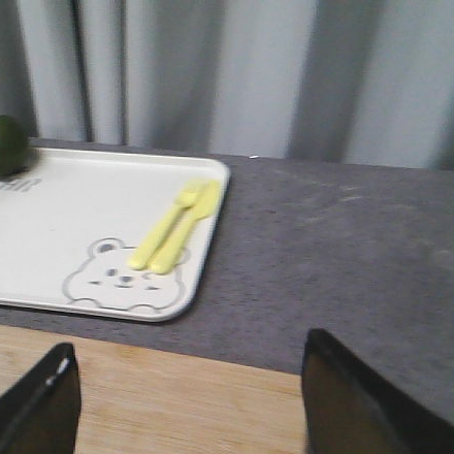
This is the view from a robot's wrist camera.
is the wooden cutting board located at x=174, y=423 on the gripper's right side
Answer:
no
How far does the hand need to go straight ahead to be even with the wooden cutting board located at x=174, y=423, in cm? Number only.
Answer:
19
